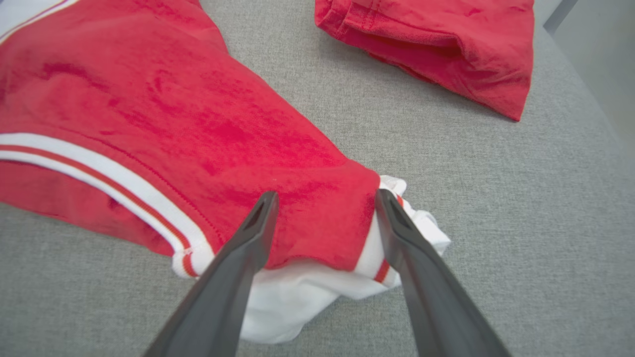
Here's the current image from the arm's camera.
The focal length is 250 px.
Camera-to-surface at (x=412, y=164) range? 0.155 m
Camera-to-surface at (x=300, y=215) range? 0.109 m
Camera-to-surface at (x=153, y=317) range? 0.124 m
